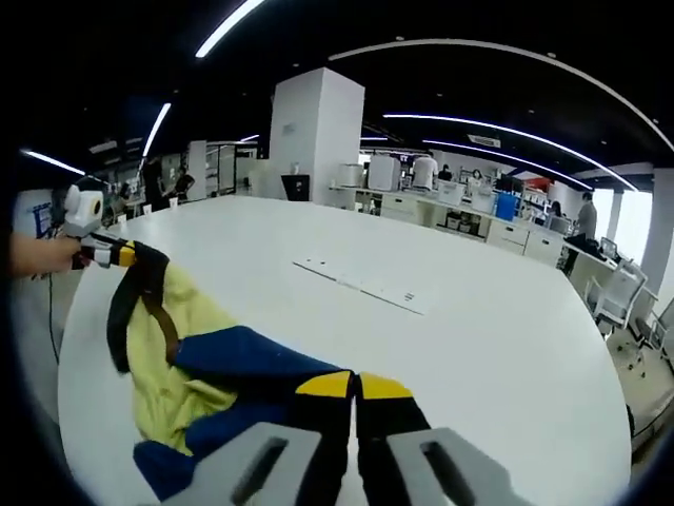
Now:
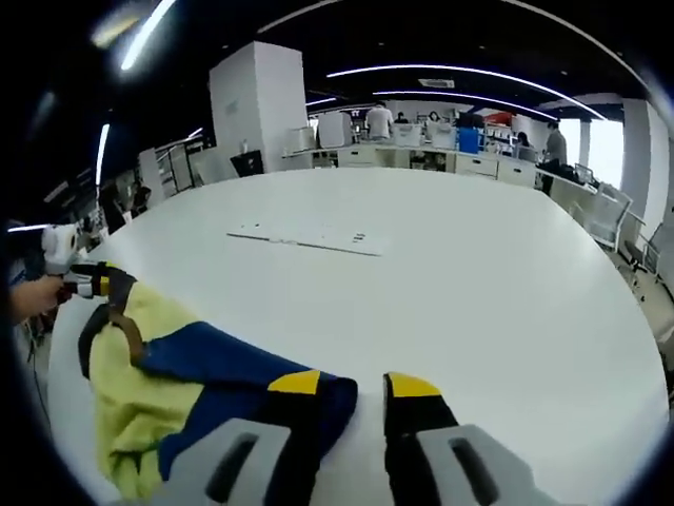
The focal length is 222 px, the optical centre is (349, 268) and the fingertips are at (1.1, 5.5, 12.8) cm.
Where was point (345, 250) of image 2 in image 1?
[396, 304]
